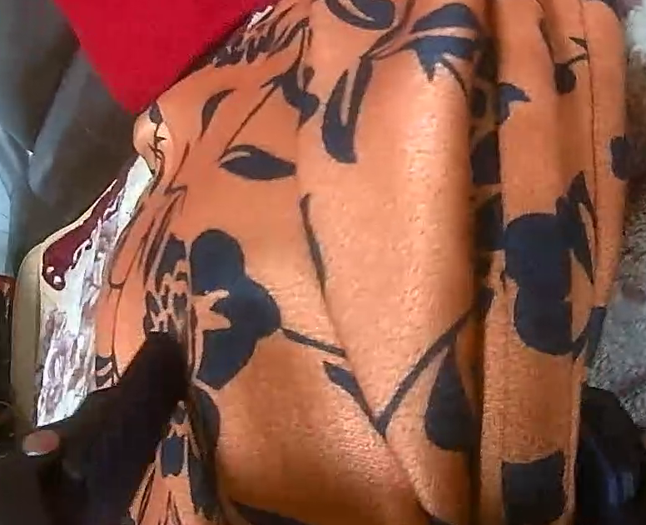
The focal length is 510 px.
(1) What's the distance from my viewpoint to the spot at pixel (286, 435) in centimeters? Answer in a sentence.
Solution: The estimated depth of the spot at pixel (286, 435) from the camera is 9.1 centimeters.
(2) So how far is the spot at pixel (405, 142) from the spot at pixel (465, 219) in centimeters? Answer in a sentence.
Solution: The estimated distance from the spot at pixel (465, 219) to the spot at pixel (405, 142) is 1.7 centimeters.
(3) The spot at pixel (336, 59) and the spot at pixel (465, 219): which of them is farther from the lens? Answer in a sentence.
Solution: Of the two, the spot at pixel (336, 59) and the spot at pixel (465, 219), the farther is the spot at pixel (336, 59).
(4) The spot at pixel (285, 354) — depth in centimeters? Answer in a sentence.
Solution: Looking through the camera, the spot at pixel (285, 354) is about 9.7 centimeters away.
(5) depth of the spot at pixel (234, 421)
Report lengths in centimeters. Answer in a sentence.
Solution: The z-distance from the camera to the spot at pixel (234, 421) is 9.6 centimeters.
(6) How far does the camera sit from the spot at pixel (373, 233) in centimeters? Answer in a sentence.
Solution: The camera is separated from the spot at pixel (373, 233) by 8.8 centimeters.
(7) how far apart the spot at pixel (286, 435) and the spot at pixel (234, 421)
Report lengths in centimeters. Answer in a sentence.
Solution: The estimated distance from the spot at pixel (234, 421) to the spot at pixel (286, 435) is 1.2 centimeters.
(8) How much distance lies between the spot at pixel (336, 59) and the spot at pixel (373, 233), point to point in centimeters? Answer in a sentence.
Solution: The direct distance between the spot at pixel (336, 59) and the spot at pixel (373, 233) works out to 4.5 centimeters.
